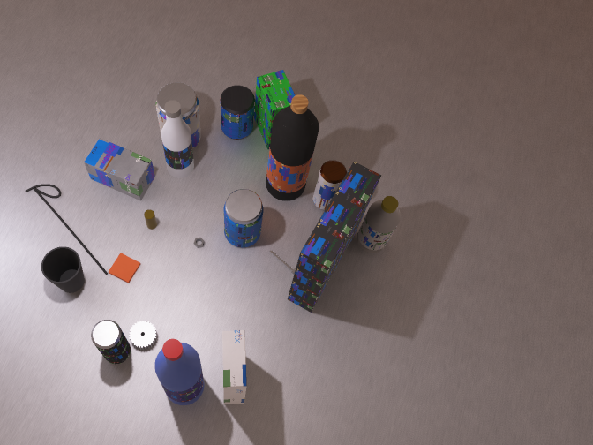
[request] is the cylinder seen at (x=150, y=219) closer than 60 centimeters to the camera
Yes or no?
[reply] no
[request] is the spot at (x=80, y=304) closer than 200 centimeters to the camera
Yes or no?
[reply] yes
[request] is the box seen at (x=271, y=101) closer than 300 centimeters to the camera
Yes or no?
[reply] yes
